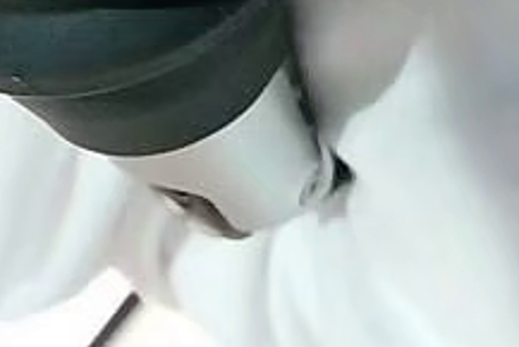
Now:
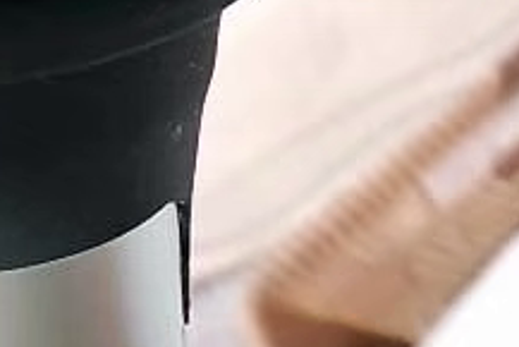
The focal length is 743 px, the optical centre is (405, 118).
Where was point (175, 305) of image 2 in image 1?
on the gripper
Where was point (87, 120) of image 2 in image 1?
on the gripper
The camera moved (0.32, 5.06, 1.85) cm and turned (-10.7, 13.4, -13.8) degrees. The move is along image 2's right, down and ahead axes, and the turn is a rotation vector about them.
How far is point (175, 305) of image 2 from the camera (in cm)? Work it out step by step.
Same point in image 1: it moves with the camera, so can't triangulate
Estimated depth ≈ 8.3 cm
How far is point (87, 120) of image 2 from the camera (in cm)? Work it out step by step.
Same point in image 1: it moves with the camera, so can't triangulate
Estimated depth ≈ 6.2 cm
